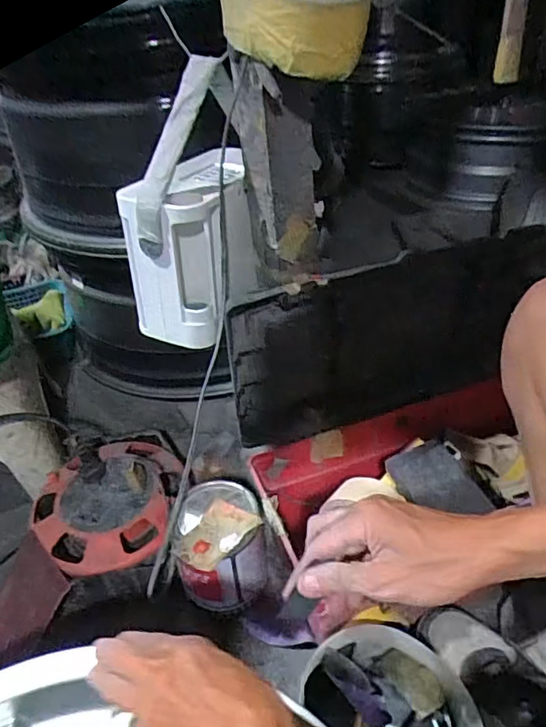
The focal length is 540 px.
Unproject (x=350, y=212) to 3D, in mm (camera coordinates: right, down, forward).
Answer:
(169, -330, 1180)

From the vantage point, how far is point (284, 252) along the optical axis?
0.559 metres

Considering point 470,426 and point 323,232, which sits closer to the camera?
point 323,232

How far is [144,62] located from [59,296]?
48.0cm

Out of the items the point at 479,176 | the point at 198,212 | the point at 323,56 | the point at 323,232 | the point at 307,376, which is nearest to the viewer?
the point at 323,56

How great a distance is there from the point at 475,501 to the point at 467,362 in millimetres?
176

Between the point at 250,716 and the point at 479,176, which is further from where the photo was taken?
the point at 479,176

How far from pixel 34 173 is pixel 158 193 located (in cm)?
42.2

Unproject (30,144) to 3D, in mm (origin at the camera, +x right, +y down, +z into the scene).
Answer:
(-345, -312, 769)

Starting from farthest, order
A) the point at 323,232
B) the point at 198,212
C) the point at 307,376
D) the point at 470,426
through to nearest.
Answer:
the point at 470,426, the point at 307,376, the point at 323,232, the point at 198,212

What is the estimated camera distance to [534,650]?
1.946 feet

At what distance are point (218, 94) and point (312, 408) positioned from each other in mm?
359

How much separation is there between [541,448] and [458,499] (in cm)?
18.7

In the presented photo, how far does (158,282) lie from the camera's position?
1.764 ft

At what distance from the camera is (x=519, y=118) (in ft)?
3.424

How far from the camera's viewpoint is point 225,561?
0.574m

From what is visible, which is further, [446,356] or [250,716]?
[446,356]

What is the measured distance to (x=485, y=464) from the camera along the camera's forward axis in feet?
2.307

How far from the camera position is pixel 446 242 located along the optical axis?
3.587ft

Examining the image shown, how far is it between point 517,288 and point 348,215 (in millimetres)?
600

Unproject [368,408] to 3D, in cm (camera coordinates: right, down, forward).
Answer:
(11.9, 5.6, 67.8)

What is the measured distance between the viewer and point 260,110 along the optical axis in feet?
1.538

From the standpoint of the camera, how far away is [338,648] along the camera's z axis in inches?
21.13
